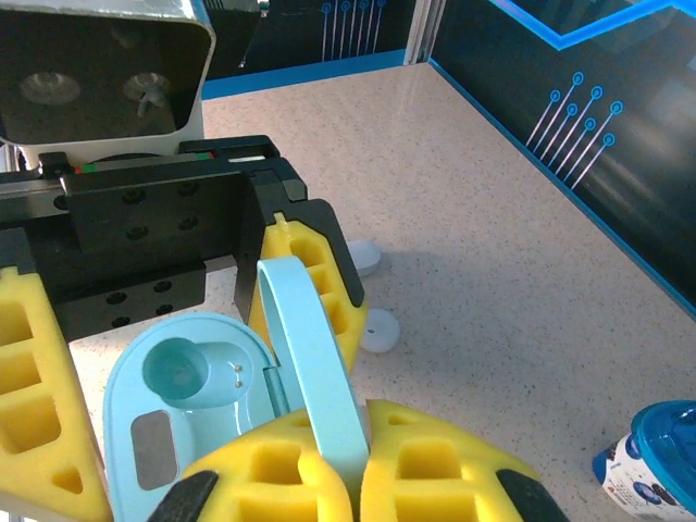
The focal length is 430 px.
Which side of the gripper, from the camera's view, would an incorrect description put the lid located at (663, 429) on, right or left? Left.
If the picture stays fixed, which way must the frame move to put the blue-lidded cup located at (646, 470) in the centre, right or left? Right.
